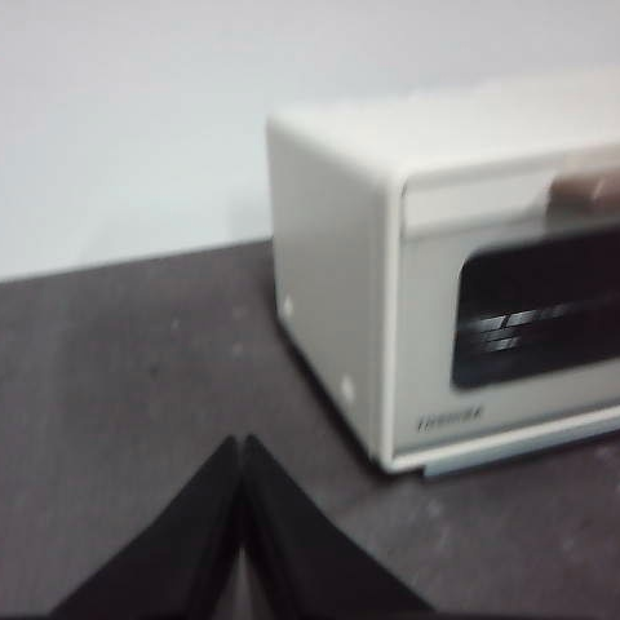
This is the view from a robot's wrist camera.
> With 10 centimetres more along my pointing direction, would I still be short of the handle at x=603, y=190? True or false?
True.
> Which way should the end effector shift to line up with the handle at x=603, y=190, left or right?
right
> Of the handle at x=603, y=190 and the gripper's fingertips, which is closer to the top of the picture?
The handle at x=603, y=190.
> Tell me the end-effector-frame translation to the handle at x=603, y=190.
Right 15.3 centimetres, then up 3.1 centimetres, then forward 14.9 centimetres.
